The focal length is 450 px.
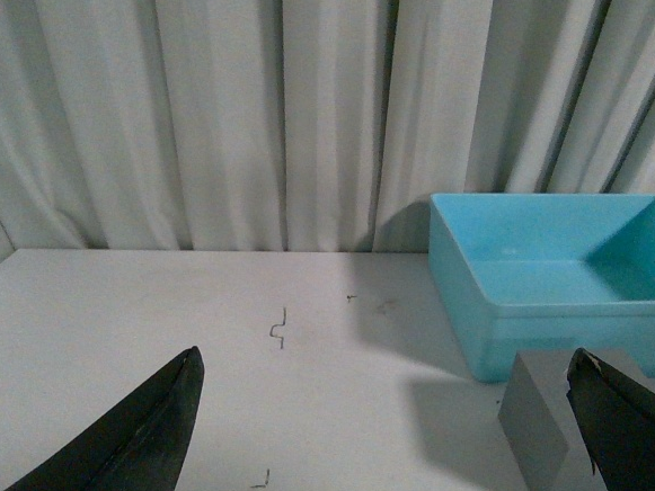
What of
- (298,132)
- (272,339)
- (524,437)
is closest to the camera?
(524,437)

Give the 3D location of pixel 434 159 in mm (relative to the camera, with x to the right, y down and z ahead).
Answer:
(133, -106, 557)

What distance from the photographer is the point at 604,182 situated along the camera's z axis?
1.945 feet

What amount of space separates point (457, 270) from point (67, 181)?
0.51m

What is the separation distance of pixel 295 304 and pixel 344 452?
20.5 cm

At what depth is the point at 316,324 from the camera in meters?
0.51

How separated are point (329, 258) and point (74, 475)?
56.8cm

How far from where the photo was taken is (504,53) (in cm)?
50.7

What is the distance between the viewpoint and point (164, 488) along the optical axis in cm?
8.2

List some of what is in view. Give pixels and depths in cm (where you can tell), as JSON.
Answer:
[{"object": "gray cube", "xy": [556, 434]}, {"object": "blue box", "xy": [584, 332], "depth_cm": 38.9}]

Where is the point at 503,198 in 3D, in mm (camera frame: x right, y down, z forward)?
(227, -60, 576)

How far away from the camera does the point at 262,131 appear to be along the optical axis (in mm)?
545

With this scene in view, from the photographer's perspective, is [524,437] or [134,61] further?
[134,61]

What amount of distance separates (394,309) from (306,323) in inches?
4.18

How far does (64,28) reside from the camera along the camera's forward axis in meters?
0.48

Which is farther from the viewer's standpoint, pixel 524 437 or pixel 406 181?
pixel 406 181

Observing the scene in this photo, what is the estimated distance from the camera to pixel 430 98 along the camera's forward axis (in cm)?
50.9

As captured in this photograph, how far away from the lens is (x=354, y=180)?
0.58 meters
